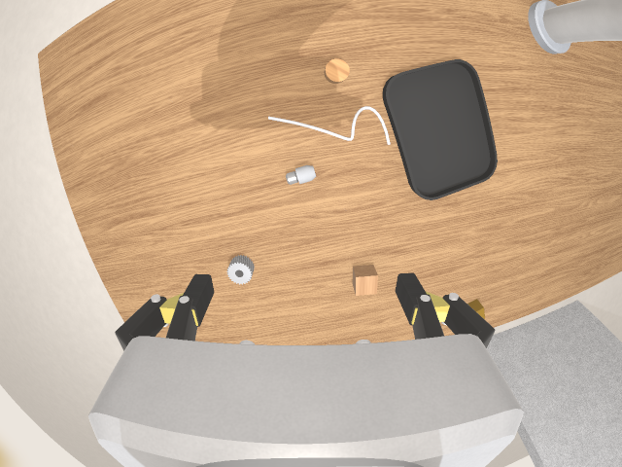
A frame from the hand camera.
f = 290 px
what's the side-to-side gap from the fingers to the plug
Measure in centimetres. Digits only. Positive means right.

-0.3

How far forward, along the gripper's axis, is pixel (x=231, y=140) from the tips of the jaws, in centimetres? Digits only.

24.2

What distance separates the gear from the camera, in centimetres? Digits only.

38.6

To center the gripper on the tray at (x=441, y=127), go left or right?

right

